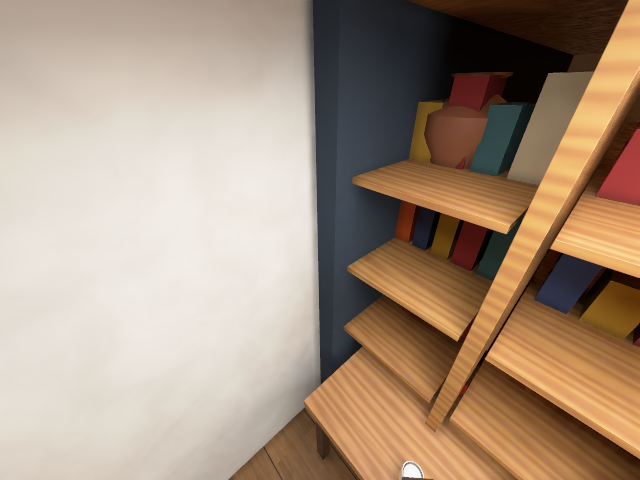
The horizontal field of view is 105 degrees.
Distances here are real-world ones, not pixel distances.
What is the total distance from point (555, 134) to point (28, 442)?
2051 millimetres

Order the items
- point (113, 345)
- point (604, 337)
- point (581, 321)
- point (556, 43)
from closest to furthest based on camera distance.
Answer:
1. point (113, 345)
2. point (604, 337)
3. point (581, 321)
4. point (556, 43)

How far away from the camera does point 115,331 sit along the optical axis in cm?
82.7

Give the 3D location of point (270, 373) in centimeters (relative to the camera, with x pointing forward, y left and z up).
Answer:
(154.7, 31.2, -84.1)

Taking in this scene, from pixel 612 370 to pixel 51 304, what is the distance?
5.858 ft

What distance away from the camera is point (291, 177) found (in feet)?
3.476

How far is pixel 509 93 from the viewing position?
1953 mm

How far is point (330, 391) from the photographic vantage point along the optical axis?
148.3cm

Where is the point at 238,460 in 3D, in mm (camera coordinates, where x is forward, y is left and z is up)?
(1708, 567, -1533)

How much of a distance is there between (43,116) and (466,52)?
1.733m

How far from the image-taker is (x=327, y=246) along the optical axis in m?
1.246

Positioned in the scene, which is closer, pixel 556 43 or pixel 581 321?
pixel 581 321

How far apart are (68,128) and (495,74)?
4.677ft

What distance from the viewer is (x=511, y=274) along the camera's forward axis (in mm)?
743

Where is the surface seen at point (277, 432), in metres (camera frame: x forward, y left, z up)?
(1.941, 0.336, -1.521)

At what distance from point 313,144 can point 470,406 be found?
1459 millimetres

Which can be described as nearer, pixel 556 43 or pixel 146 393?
pixel 146 393

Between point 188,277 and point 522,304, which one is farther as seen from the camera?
point 522,304

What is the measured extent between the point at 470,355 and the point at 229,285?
1018 millimetres

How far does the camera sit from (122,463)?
3.479ft

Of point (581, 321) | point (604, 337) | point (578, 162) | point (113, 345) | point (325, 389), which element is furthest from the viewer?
point (325, 389)

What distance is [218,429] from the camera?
1418 millimetres

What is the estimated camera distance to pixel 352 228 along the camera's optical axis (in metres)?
1.237
